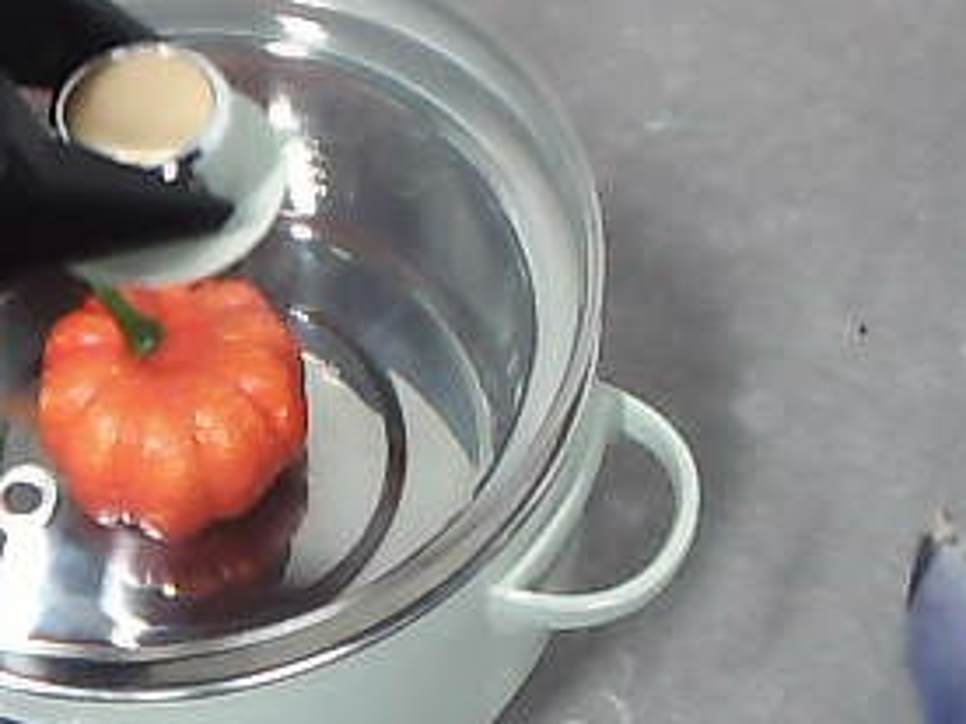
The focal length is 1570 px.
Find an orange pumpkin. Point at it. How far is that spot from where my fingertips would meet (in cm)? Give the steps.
Where the fingertips would meet: at (362, 575), depth: about 13.4 cm
Orange pumpkin: at (169, 382), depth: about 45.1 cm
Ahead = object depth - fingertip depth = 45.1 - 13.4 = 31.7 cm
Right of the fingertips: about -5.5 cm
Down from the fingertips: about 0.6 cm
Total distance = sqrt(ahead^2 + right^2 + down^2) = sqrt(31.7^2 + (-5.5)^2 + 0.6^2) = 32.2 cm
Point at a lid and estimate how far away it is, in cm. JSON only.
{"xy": [425, 260], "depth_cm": 51.7}
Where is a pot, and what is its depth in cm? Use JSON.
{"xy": [106, 694], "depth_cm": 36.4}
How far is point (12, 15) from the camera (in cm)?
37.6
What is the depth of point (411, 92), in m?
0.479
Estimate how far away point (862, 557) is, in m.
0.538
